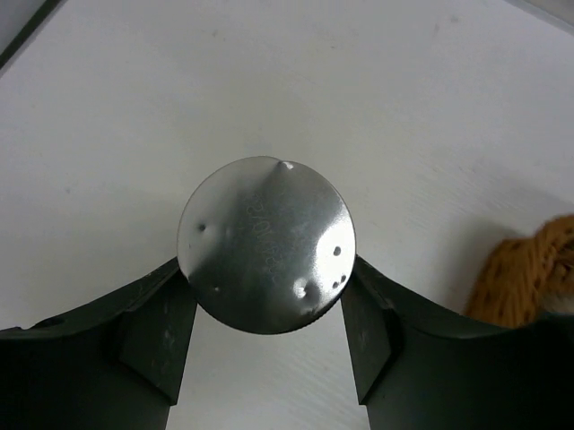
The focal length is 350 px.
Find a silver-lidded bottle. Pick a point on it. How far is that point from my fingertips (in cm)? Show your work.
Where the fingertips would meet: pixel (269, 259), depth ≈ 14.9 cm
Silver-lidded bottle: pixel (266, 244), depth ≈ 10.9 cm
Forward = object depth − fingertip depth = 10.9 − 14.9 = -4.0 cm
Right of the fingertips ≈ 0.1 cm
Down from the fingertips ≈ -0.9 cm
Straight-line distance = √(forward² + right² + down²) = √((-4.0)² + 0.1² + (-0.9)²) = 4.1 cm
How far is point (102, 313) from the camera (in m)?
0.082
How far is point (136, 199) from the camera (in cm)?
26.6
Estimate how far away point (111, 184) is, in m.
0.267
